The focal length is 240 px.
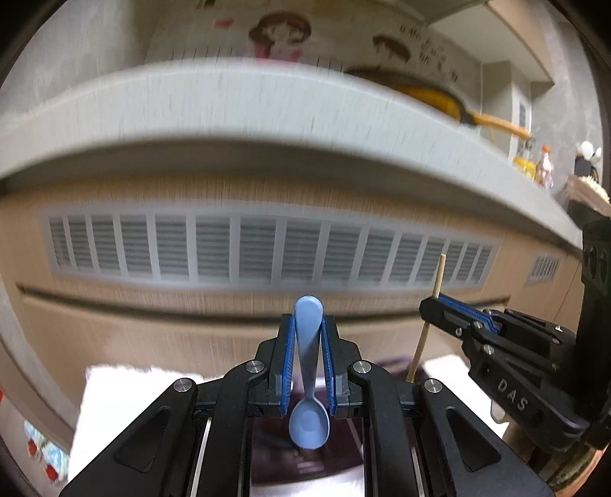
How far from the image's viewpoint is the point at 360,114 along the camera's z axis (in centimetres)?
14.1

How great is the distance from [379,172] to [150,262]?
218 millimetres

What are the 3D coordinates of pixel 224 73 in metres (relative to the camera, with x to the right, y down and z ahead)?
(-0.054, -0.121, 0.111)

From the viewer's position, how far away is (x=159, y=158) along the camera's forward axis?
14.7 cm

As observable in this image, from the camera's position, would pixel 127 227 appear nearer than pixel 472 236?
Yes

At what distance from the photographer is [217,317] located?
0.743 ft

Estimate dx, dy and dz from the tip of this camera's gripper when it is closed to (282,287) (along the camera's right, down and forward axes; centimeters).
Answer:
(-2.2, -0.8, 8.5)

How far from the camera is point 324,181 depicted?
183 mm

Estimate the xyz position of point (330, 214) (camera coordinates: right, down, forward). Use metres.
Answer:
(0.021, -0.037, 0.195)

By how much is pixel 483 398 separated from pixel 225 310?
0.411 meters

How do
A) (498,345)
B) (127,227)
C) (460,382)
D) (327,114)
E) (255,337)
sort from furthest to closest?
(460,382), (255,337), (127,227), (327,114), (498,345)

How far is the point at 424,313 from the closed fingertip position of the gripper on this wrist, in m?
0.088

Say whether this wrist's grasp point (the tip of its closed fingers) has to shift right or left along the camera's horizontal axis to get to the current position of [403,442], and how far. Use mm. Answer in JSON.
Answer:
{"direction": "right", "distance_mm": 26}

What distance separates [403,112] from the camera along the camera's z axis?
0.144 m

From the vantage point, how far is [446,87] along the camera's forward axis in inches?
25.25

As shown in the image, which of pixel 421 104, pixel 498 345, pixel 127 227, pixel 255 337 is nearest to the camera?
pixel 498 345

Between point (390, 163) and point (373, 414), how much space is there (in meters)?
0.168

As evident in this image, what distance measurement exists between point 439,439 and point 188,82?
211 millimetres

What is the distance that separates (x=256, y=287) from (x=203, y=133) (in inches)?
5.41

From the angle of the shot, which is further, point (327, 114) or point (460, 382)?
point (460, 382)

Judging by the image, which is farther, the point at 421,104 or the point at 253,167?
the point at 421,104

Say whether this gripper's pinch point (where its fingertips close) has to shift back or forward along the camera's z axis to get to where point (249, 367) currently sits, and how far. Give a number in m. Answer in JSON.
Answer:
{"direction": "back", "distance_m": 0.053}

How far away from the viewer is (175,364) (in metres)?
0.237

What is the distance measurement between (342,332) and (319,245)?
11.8 cm

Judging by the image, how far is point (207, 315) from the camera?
0.729 ft

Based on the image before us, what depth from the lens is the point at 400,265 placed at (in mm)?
233

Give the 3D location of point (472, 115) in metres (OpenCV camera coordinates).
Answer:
(0.378, -0.325, 0.360)
